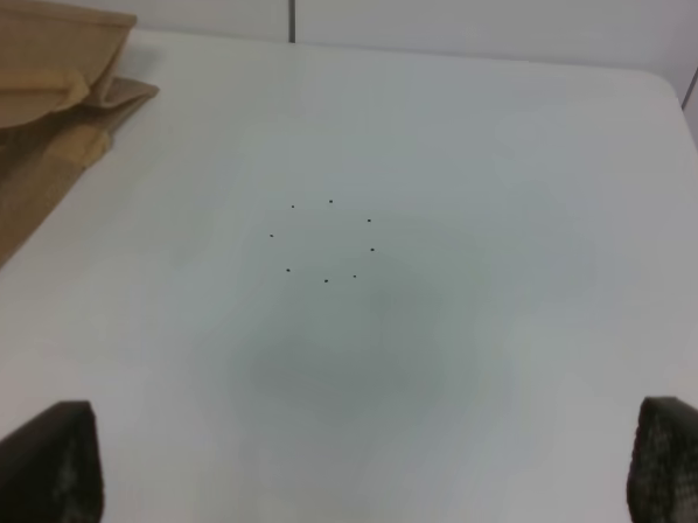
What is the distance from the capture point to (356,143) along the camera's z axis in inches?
23.80

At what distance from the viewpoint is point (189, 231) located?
526 millimetres

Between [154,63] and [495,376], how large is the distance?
0.435 m

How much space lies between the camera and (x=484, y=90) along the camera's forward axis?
0.665 metres

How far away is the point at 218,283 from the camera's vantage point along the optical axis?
1.624 feet

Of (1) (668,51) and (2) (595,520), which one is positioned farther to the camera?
(1) (668,51)

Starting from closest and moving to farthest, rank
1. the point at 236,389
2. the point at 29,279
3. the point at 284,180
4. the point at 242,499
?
the point at 242,499 → the point at 236,389 → the point at 29,279 → the point at 284,180

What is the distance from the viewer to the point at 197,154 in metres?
0.585

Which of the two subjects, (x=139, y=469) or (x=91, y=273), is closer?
(x=139, y=469)

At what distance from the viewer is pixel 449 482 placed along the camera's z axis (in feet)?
1.325

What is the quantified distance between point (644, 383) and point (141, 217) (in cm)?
36.9

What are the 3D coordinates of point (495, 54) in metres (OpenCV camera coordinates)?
(0.146, -0.206, 0.714)

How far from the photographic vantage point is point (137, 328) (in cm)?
46.5

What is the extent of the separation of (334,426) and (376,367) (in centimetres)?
5.0

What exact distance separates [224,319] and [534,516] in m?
0.225

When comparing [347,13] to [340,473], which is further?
[347,13]

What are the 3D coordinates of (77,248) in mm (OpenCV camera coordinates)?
(-194, -10, 511)

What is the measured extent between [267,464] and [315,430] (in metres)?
0.034

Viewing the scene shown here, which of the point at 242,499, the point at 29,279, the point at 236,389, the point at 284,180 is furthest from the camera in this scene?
the point at 284,180

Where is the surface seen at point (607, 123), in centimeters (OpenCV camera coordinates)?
(22.9, -12.3, 63.9)

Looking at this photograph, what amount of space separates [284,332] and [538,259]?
195 millimetres

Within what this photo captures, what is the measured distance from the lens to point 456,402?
0.439 metres

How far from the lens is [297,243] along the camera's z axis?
52.4 cm
